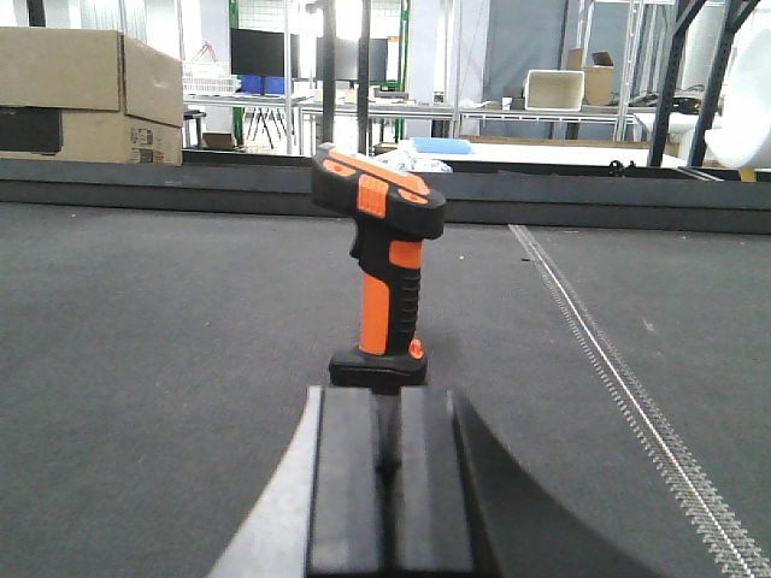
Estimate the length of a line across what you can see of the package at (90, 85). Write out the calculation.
True size ≈ 21.7 cm
Edges: (88, 161), (93, 30)
Apparent size = sqrt((93 - 88)^2 + (161 - 30)^2) = 131 px
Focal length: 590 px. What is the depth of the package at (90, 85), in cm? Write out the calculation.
Depth = focal length * true size / apparent size = 590 * 21.7 / 131 = 97.7 cm
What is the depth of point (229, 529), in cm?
32.9
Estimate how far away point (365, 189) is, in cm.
41.8
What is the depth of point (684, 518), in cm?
35.0
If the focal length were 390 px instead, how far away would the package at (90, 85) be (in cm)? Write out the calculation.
Depth = focal length * true size / apparent size = 390 * 21.7 / 131 = 64.6 cm
